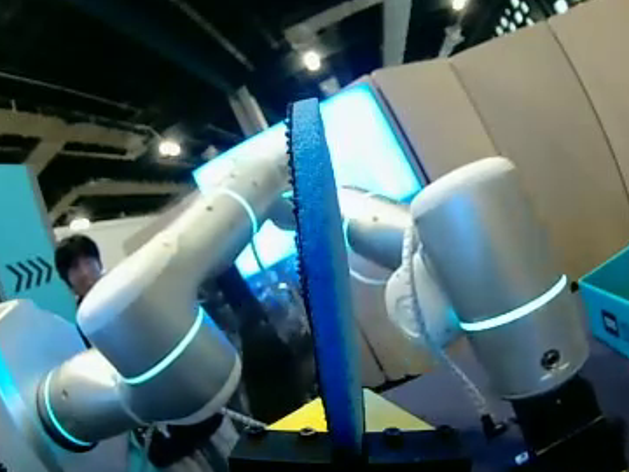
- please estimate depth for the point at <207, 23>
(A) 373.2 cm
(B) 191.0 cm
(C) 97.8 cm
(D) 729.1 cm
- A
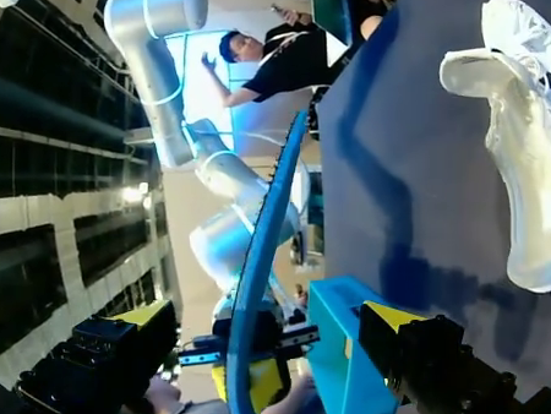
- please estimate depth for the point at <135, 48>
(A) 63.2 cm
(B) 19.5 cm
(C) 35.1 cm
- C
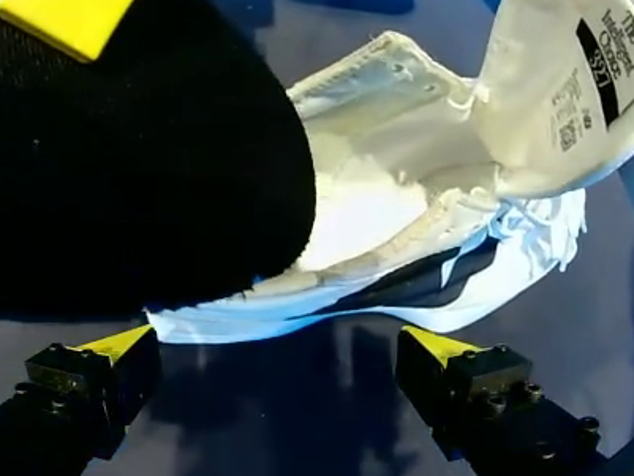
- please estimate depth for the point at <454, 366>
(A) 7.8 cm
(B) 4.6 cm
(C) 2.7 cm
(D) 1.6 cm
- A
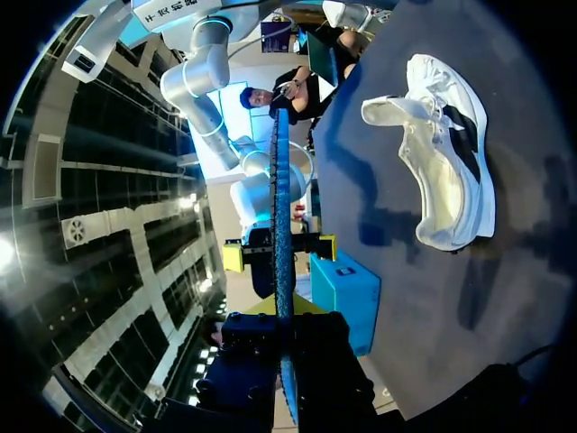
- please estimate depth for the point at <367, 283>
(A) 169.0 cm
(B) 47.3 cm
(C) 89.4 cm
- B
